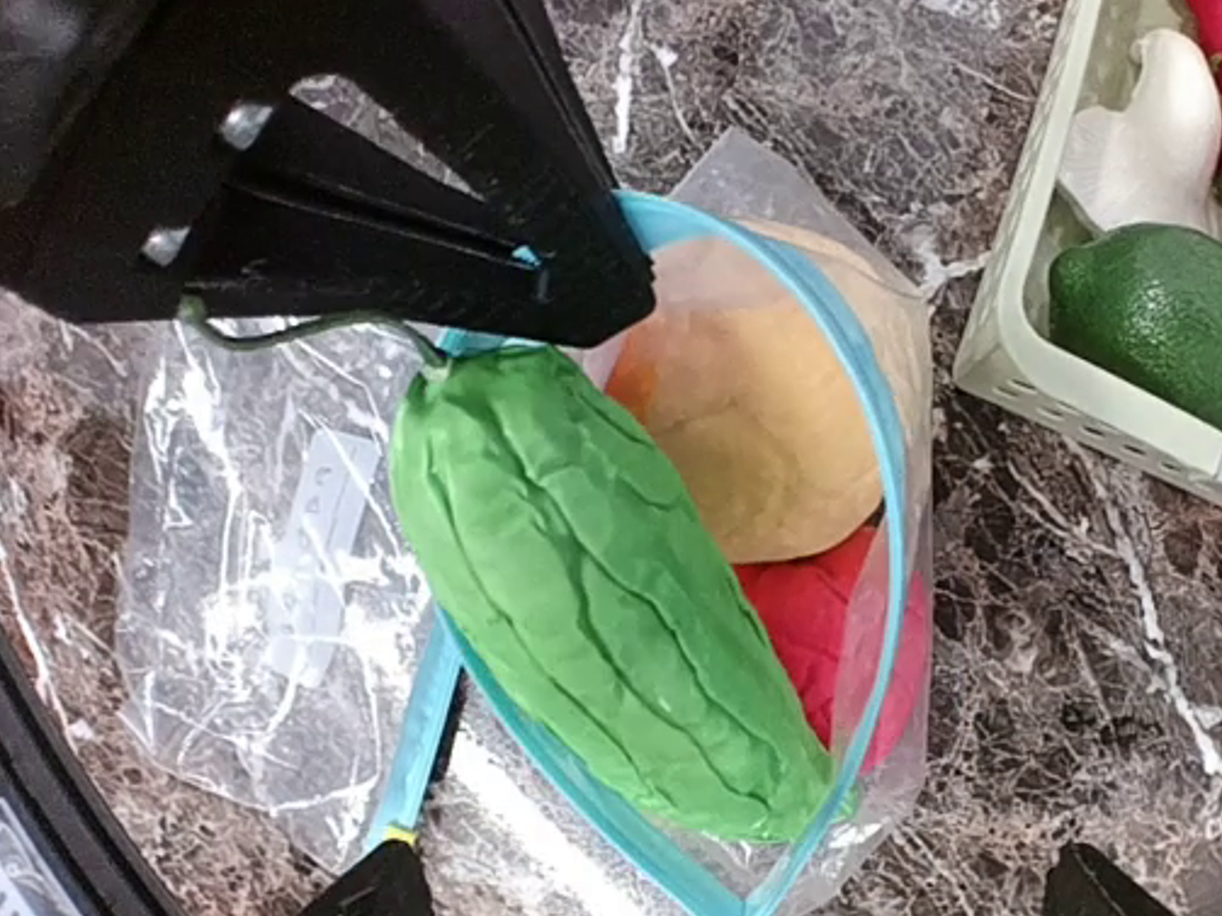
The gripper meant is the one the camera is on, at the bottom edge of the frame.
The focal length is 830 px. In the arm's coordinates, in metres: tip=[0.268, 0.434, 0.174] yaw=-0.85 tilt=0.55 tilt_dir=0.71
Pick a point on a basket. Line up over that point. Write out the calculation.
Basket: pixel (1009, 326)
Going straight down, the gripper lands at: (738, 817)
Gap right in the image ~ 0.061 m
Gap up in the image ~ 0.092 m
Image right, in the arm's axes = (cos(yaw), sin(yaw)) = (cos(-0.85), sin(-0.85)) = (0.660, -0.751)
Image up, in the arm's axes = (-sin(yaw), cos(yaw)) = (0.751, 0.660)
Move = gap right * image right + gap up * image up = 0.061 * (0.660, -0.751) + 0.092 * (0.751, 0.660) = (0.109, 0.015) m
Target = tip + move = (0.268, 0.434) + (0.109, 0.015) = (0.377, 0.449) m
Distance to move = sqrt(0.109**2 + 0.015**2) = 0.110 m
Lined up already (within 0.02 m)? 0.110 >= 0.02, so no
